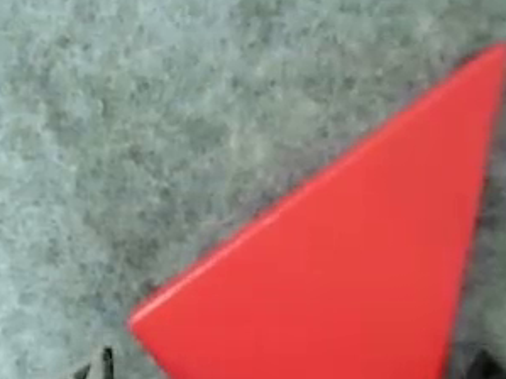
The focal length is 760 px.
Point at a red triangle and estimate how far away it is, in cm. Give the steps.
Pixel: (305, 335)
Opposite edges: (173, 280), (446, 339)
Span in pixels = √((446 − 173)² + (339 − 280)²) = 279 px
True span ≈ 4.2 cm
Distance = focal length × true span / span in pixels = 760 × 4.2 / 279 = 11.4 cm
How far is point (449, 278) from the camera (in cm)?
11.2
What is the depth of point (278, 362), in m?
0.116
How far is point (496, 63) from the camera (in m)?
0.108
